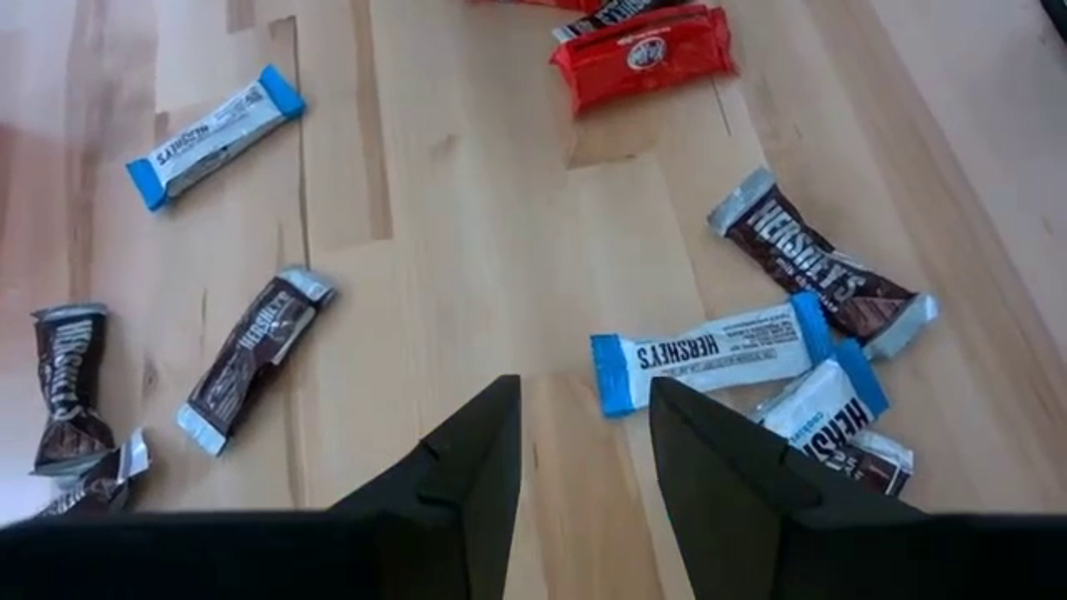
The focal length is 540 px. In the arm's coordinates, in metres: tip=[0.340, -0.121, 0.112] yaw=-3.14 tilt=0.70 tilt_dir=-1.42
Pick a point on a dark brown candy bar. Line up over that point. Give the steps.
Dark brown candy bar: pixel (294, 297)
Where the gripper would land: (599, 450)
Gap right in the image: about -0.138 m
Gap up in the image: about 0.069 m
Image right, in the arm's axes = (cos(yaw), sin(yaw)) = (cos(-3.14), sin(-3.14)) = (-1.000, -0.002)
Image up, in the arm's axes = (-sin(yaw), cos(yaw)) = (0.002, -1.000)
Move = gap right * image right + gap up * image up = -0.138 * (-1.000, -0.002) + 0.069 * (0.002, -1.000) = (0.138, -0.069) m
New position = tip + move = (0.340, -0.121) + (0.138, -0.069) = (0.478, -0.190) m
Distance to move = sqrt(0.138^2 + (-0.069)^2) = 0.154 m
Lined up before moving (within 0.02 m)? 0.154 >= 0.02, so no
